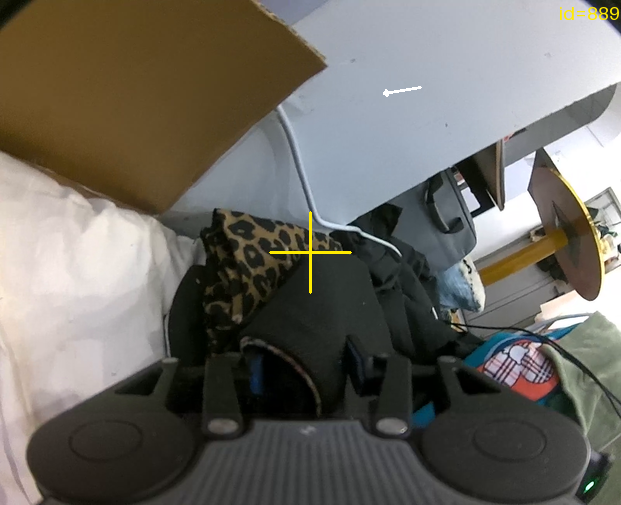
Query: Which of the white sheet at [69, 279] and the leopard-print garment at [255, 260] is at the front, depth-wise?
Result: the white sheet
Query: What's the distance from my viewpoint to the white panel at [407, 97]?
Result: approx. 200 mm
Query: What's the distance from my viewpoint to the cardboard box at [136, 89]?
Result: approx. 133 mm
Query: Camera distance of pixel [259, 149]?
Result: approx. 233 mm
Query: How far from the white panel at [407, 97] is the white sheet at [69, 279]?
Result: approx. 290 mm
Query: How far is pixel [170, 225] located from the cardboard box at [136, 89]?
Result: approx. 147 mm
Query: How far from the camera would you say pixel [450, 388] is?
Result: approx. 70 mm
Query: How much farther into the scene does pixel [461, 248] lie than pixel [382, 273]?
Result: approx. 239 mm
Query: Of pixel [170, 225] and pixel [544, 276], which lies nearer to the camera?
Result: pixel [170, 225]
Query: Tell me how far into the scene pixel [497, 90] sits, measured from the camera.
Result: approx. 188 mm
